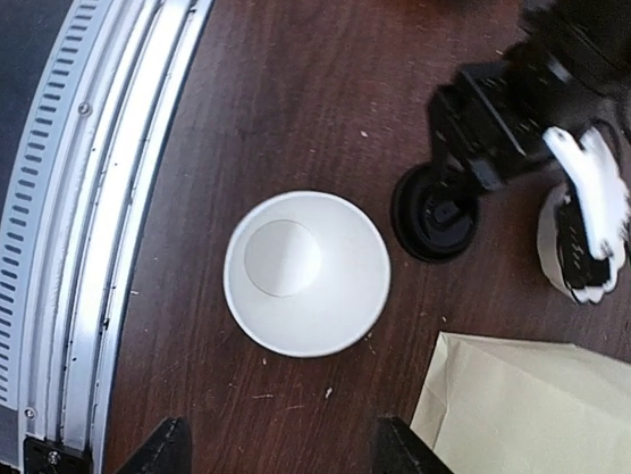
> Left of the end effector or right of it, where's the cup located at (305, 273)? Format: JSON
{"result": "right"}
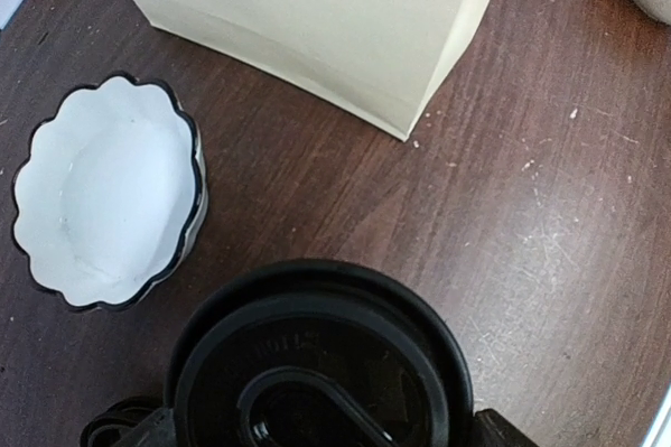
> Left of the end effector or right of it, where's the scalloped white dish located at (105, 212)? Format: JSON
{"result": "left"}
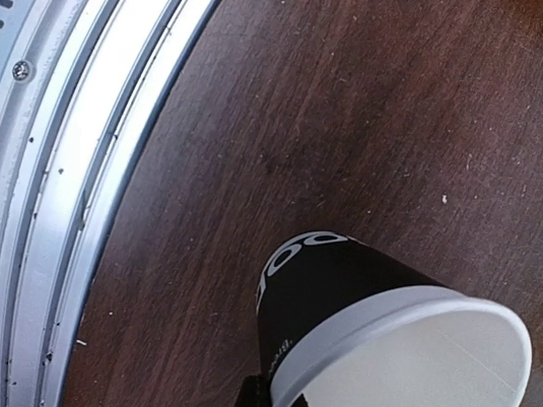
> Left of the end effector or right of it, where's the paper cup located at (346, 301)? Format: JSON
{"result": "right"}
